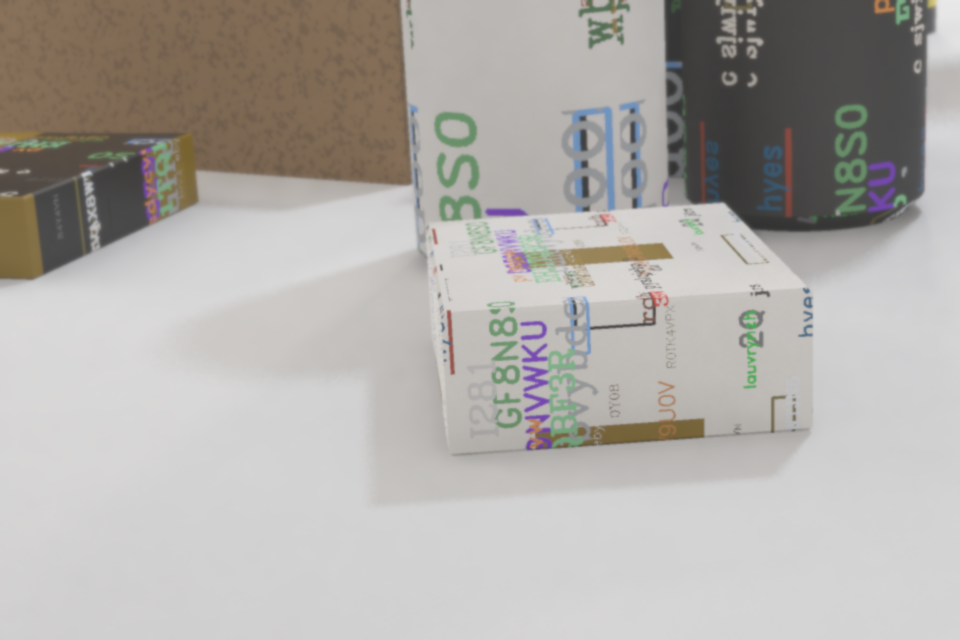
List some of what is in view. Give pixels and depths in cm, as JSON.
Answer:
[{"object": "box", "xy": [615, 330], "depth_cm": 33.8}]

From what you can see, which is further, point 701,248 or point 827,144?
point 827,144

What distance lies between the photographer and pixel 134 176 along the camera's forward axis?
0.559m

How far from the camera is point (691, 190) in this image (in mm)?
533

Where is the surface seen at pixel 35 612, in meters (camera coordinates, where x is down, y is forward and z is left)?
(0.048, 0.283, 0.073)

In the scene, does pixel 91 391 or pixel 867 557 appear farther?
pixel 91 391

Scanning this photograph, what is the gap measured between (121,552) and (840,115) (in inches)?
10.82

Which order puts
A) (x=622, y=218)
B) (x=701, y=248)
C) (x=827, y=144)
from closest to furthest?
(x=701, y=248)
(x=622, y=218)
(x=827, y=144)

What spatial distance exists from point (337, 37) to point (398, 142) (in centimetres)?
4.4

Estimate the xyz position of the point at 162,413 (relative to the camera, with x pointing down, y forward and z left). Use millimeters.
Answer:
(21, 380, 70)

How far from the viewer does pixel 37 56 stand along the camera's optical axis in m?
0.694

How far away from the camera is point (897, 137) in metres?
0.507

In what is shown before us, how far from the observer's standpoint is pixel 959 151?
0.621 metres

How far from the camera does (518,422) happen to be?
0.342 meters

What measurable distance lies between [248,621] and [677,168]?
14.00 inches

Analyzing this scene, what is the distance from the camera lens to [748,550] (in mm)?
292

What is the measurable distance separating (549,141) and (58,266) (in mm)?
160

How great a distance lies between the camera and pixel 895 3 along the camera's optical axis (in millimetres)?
495
